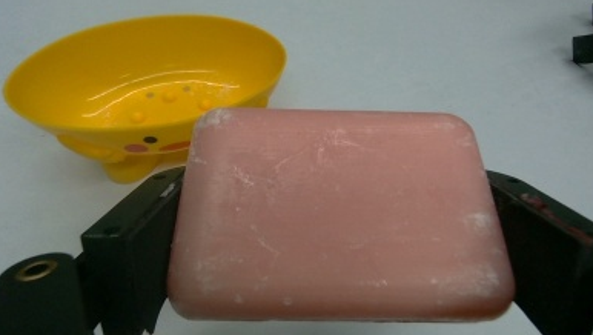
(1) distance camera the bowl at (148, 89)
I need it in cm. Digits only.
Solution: 19.0
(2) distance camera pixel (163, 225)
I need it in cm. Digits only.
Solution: 7.2
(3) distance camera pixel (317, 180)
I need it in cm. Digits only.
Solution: 7.6
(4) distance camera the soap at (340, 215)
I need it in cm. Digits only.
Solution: 7.3
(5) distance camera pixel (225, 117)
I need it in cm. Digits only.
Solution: 8.3
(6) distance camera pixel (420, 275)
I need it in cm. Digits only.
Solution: 6.9
